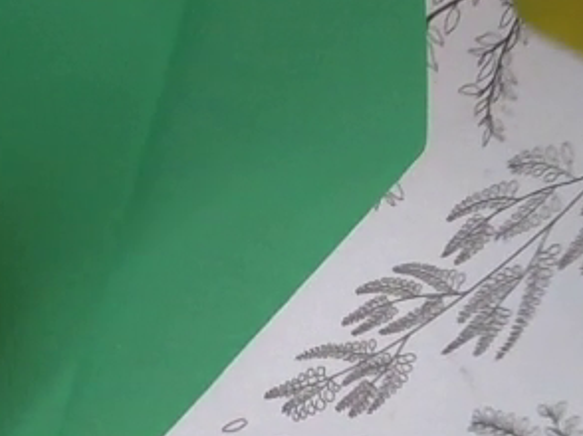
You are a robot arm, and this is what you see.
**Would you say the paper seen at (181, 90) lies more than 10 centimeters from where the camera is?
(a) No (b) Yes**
b

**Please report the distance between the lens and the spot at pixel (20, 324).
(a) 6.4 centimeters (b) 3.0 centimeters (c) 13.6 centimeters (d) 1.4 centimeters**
c

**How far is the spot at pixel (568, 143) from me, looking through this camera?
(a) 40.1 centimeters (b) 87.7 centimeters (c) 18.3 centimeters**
c

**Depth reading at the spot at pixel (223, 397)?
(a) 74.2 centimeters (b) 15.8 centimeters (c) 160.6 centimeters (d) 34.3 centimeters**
b

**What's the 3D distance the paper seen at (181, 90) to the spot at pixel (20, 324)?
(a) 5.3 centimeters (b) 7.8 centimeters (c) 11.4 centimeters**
a

